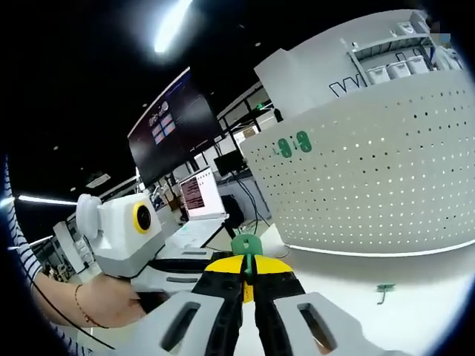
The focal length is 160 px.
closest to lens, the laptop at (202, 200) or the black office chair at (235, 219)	the laptop
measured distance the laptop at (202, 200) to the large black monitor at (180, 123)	392 millimetres
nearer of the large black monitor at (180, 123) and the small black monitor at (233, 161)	the large black monitor
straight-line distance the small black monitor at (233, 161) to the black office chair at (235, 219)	1077 millimetres
